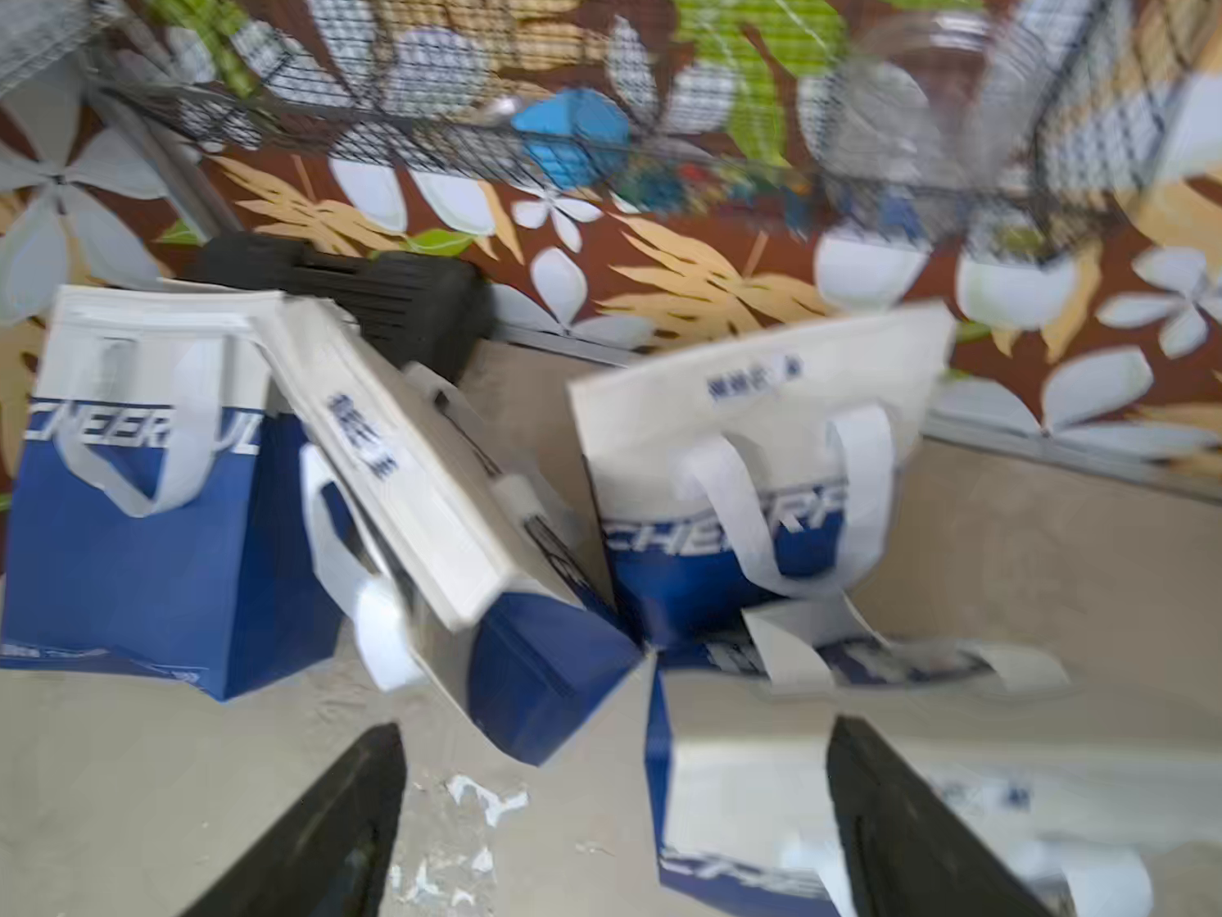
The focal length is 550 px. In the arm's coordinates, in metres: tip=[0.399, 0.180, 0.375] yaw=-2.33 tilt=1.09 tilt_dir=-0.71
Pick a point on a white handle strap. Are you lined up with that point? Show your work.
White handle strap: pixel (197, 374)
Going straight down, the gripper lands at: (663, 838)
Offset right in the picture ≈ -0.306 m
Offset up in the picture ≈ 0.240 m
Picture right, in the arm's axes = (cos(yaw), sin(yaw)) = (cos(-2.33), sin(-2.33)) = (-0.688, -0.725)
Picture up, in the arm's axes = (-sin(yaw), cos(yaw)) = (0.725, -0.688)
Move = offset right × picture right + offset up × picture up = -0.306 × (-0.688, -0.725) + 0.240 × (0.725, -0.688) = (0.385, 0.057) m
Target = tip + move = (0.399, 0.180) + (0.385, 0.057) = (0.784, 0.237) m
Distance to move = √(0.385² + 0.057²) = 0.389 m
Lined up (within 0.02 m)? 0.389 ≥ 0.02, so no
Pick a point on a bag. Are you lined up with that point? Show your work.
Bag: pixel (771, 425)
Going straight down, the gripper lands at: (663, 838)
Offset right in the picture ≈ 0.069 m
Offset up in the picture ≈ 0.162 m
Picture right, in the arm's axes = (cos(yaw), sin(yaw)) = (cos(-2.33), sin(-2.33)) = (-0.688, -0.725)
Picture up, in the arm's axes = (-sin(yaw), cos(yaw)) = (0.725, -0.688)
Move = offset right × picture right + offset up × picture up = 0.069 × (-0.688, -0.725) + 0.162 × (0.725, -0.688) = (0.070, -0.161) m
Target = tip + move = (0.399, 0.180) + (0.070, -0.161) = (0.469, 0.019) m
Distance to move = √(0.070² + (-0.161)²) = 0.176 m
Lined up (within 0.02 m)? 0.176 ≥ 0.02, so no
